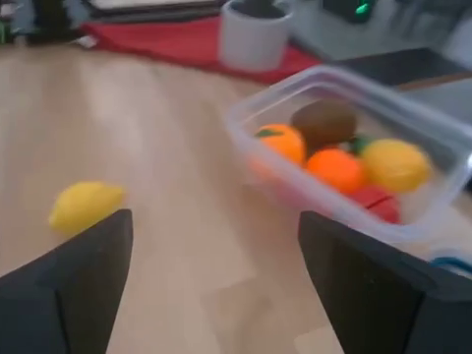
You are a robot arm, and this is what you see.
[request] How far in front of the end effector tip, along its axis, is the yellow toy lemon at (88, 201)? Answer in m.
[reply] 0.126
[request] My fingers vs the yellow toy lemon at (88, 201): how far apart, left to right? Answer in m.
[reply] 0.088 to the left
